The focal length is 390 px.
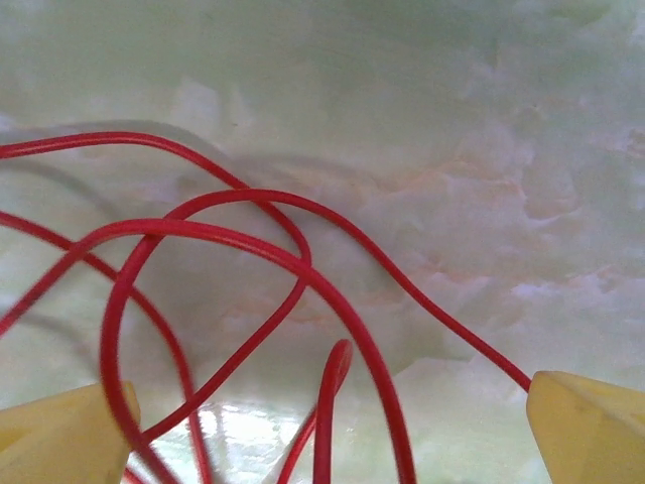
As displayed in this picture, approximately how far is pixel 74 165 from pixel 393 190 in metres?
0.095

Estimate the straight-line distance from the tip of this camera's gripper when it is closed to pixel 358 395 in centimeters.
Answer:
3.6

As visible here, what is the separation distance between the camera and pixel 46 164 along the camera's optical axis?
0.110 m

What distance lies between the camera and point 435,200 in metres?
0.128

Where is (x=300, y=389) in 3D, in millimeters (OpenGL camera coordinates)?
(-8, -46, -123)

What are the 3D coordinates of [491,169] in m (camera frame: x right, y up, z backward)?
(0.056, 0.024, -0.131)

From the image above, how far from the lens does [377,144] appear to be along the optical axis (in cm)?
12.5

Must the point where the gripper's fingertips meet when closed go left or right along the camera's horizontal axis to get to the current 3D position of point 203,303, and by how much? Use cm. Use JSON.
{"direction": "left", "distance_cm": 3.9}

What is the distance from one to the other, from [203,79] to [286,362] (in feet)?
0.294

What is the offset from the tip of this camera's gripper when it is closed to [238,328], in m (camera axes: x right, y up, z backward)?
(-0.028, 0.010, -0.027)

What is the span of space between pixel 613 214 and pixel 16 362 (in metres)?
0.197

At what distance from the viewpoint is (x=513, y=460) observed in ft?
0.442

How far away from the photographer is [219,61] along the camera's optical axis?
11.7cm

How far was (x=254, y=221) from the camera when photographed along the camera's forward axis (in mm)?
120

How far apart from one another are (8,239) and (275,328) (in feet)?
0.262

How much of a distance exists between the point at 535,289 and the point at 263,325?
0.305 ft

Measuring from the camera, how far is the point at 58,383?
0.112 meters

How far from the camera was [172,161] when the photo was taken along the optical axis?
115mm

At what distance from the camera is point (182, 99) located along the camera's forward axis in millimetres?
116

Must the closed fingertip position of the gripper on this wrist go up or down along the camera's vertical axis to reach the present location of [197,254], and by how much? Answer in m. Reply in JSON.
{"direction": "up", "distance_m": 0.033}

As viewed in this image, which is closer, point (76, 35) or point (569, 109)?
point (76, 35)

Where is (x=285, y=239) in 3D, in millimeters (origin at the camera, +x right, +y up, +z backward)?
(-12, 1, -121)

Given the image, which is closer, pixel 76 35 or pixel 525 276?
pixel 76 35

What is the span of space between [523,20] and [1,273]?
18.0cm
